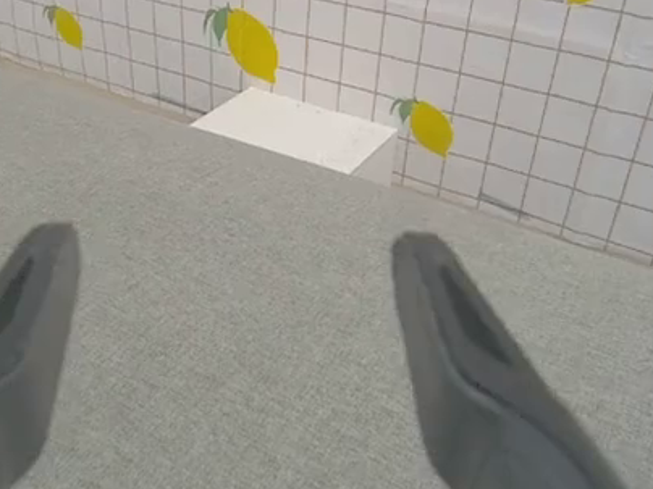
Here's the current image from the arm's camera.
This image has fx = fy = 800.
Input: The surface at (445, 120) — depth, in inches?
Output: About 37.6 inches
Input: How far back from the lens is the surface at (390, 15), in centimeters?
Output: About 92.0 centimeters
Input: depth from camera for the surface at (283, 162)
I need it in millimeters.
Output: About 475 millimeters
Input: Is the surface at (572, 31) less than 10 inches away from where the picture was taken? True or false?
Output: False
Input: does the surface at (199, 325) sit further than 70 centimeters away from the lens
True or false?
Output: False
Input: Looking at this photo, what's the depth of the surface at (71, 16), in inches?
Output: About 45.5 inches
